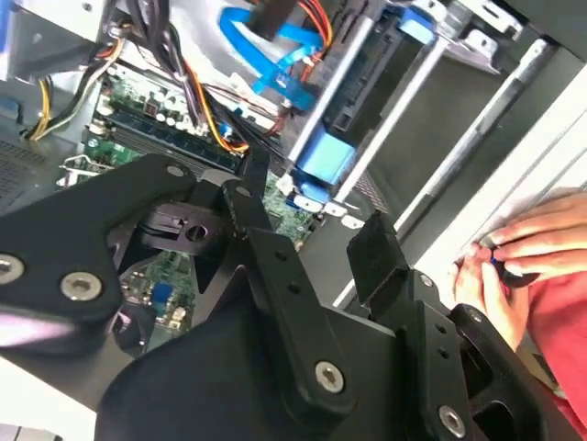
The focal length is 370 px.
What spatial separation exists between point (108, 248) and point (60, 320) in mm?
23

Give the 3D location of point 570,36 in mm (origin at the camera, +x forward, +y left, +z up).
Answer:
(174, -135, 88)

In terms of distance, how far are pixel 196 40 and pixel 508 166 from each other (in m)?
0.356

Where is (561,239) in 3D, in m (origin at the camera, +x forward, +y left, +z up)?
(0.387, -0.291, -0.022)

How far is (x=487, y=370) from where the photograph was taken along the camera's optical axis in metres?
0.097

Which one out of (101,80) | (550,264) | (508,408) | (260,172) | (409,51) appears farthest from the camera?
(550,264)

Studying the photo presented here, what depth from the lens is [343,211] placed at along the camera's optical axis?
23.6cm

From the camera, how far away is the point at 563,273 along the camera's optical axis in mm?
395

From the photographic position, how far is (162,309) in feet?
1.414

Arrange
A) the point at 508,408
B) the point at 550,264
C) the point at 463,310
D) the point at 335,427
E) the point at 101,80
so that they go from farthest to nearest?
the point at 550,264 > the point at 101,80 > the point at 463,310 > the point at 508,408 > the point at 335,427

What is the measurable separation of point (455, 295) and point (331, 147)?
0.354m

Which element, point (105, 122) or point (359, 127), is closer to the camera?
point (359, 127)

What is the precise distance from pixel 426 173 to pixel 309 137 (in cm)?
8.8

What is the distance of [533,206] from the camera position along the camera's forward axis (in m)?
0.446

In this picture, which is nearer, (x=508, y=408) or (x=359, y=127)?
(x=508, y=408)

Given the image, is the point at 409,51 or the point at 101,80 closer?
the point at 409,51

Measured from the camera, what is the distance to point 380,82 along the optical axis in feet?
0.654

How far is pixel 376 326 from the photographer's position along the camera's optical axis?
0.091m

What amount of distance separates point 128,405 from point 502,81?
0.731 ft

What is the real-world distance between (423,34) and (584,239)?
341mm

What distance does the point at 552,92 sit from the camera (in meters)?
0.187

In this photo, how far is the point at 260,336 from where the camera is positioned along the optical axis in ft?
0.237

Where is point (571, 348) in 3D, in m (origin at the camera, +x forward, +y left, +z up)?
(0.567, -0.441, -0.204)
